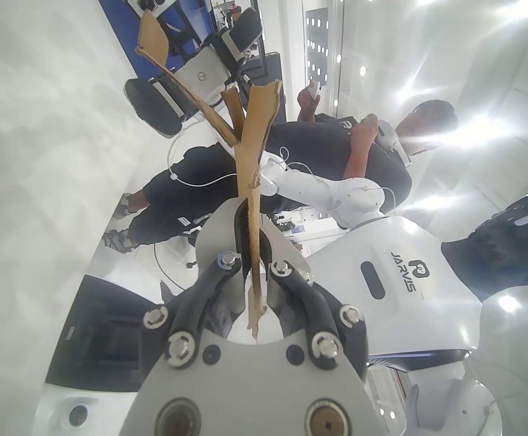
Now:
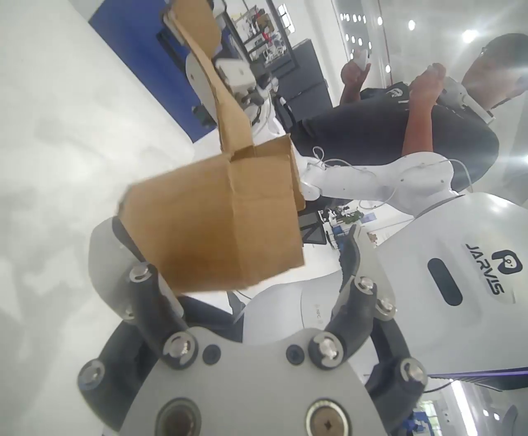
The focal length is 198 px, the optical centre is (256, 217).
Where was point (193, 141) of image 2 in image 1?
hidden
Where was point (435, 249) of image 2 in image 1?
[368, 254]
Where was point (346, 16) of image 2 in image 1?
[312, 44]
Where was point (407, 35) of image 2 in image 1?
[357, 79]
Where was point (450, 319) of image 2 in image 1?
[375, 309]
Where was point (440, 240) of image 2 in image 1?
[372, 248]
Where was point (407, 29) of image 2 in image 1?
[358, 74]
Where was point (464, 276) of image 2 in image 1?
[387, 276]
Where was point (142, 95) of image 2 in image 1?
[113, 47]
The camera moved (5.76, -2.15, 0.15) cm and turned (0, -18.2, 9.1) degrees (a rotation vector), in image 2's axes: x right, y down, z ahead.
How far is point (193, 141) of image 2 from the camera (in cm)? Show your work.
Match in image 1: hidden, so can't triangulate
Depth by eye ≈ 62.2 cm
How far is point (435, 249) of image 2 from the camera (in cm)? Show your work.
Match in image 1: (368, 254)
Lens distortion: too large to triangulate
Depth by eye ≈ 29.3 cm
